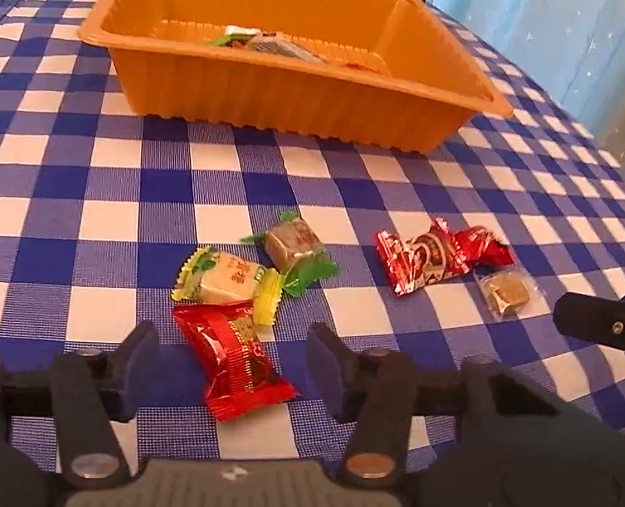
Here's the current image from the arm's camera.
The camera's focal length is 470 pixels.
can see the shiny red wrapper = Yes
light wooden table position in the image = Light wooden table not visible
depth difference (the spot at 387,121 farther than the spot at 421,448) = 121 mm
